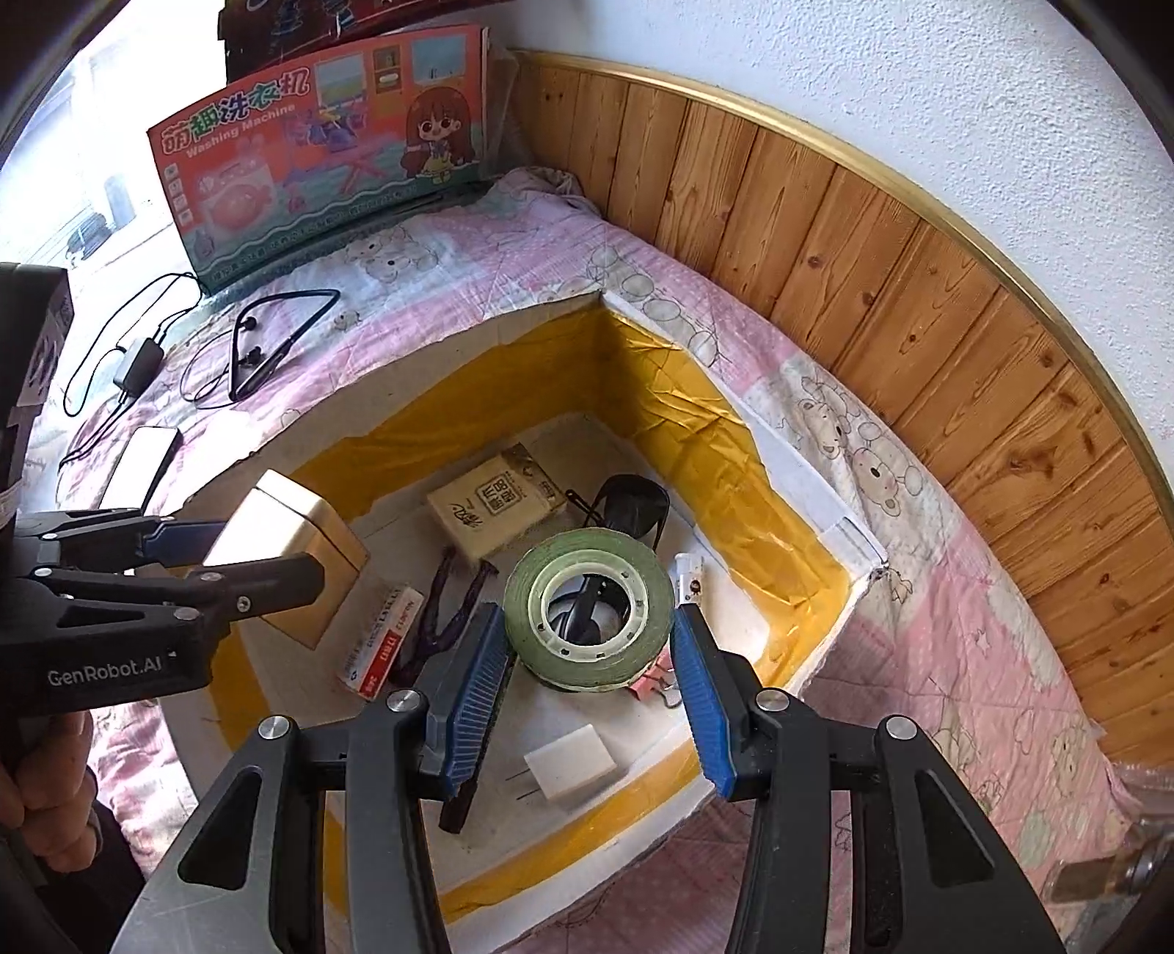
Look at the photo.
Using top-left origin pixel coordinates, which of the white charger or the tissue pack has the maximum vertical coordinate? the white charger
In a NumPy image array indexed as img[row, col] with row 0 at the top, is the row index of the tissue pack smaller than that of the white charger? yes
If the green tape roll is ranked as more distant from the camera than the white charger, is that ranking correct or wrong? wrong
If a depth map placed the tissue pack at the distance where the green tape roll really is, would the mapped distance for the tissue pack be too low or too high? too low
